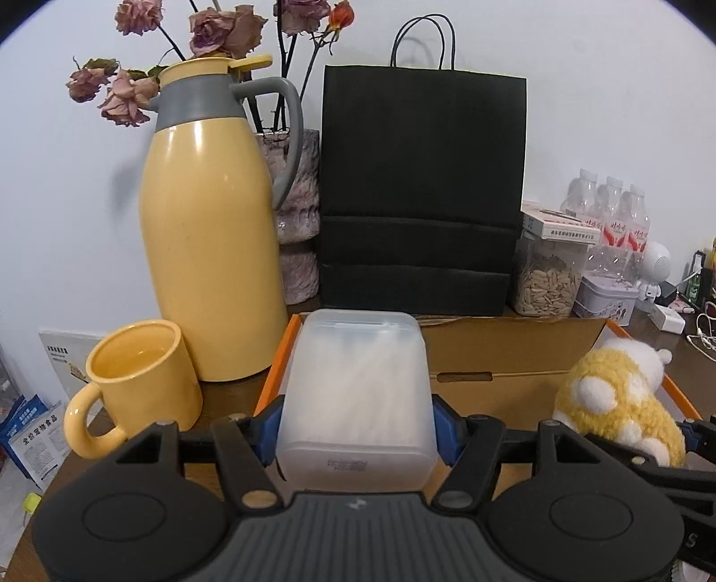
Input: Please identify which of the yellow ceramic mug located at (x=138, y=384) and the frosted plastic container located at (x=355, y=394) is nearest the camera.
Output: the frosted plastic container
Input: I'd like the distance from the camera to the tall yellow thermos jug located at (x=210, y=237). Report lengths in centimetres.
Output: ~25.6 centimetres
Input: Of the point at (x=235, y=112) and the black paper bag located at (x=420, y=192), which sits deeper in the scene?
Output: the black paper bag located at (x=420, y=192)
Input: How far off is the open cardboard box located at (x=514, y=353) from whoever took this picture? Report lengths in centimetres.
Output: ~31.1 centimetres
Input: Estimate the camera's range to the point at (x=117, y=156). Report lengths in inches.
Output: ~18.0 inches
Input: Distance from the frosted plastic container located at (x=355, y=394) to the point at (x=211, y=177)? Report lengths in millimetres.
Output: ~223 millimetres
